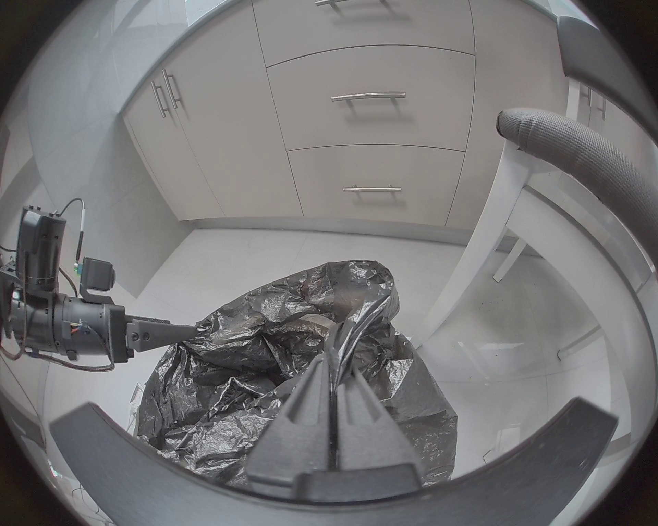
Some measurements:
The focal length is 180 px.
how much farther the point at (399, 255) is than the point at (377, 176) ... 5.6 inches
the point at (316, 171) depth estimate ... 18.0 inches
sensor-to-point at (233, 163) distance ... 18.9 inches
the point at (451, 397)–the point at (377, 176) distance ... 21.9 inches
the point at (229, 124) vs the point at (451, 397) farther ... the point at (229, 124)
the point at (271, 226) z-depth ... 29.6 inches
